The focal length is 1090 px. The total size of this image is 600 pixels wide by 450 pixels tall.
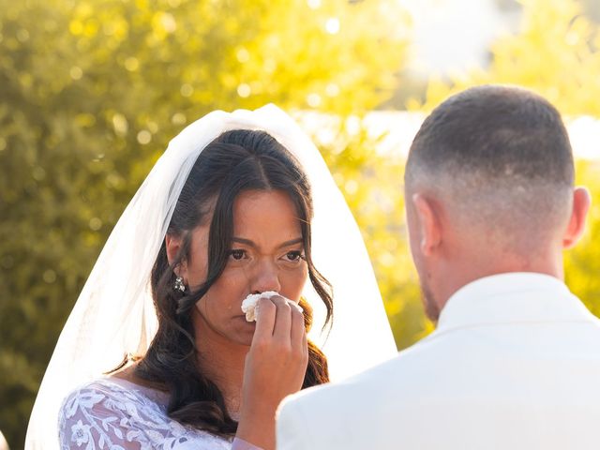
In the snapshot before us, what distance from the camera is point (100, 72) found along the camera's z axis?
6.34 meters

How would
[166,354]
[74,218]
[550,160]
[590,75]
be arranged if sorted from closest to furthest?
[550,160]
[166,354]
[74,218]
[590,75]

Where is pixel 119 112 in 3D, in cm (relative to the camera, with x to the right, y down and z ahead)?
(-105, -65, 632)

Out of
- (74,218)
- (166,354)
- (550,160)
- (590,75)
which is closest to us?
(550,160)

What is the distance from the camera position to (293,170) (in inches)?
141

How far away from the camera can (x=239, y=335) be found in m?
3.28

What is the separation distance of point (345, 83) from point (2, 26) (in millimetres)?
2082

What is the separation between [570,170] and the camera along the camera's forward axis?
2.00 meters

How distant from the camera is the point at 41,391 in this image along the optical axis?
145 inches

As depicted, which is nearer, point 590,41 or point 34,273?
point 34,273

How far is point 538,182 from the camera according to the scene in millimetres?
1942

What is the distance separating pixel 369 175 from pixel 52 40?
2.15m

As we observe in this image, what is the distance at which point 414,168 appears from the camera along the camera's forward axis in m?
2.02

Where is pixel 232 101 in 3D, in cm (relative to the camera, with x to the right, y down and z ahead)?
(-41, -74, 654)

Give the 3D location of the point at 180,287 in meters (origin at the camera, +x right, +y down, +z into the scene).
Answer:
(-0.38, 0.20, 3.48)

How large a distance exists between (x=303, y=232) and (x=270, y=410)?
67cm

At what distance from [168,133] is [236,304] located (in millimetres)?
3266

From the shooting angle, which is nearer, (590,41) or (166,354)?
(166,354)

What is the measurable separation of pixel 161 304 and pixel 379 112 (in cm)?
479

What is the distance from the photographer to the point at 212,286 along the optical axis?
3.31 m

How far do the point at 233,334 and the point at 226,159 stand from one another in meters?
0.59

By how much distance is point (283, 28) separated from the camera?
673cm

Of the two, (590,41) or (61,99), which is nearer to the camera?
(61,99)
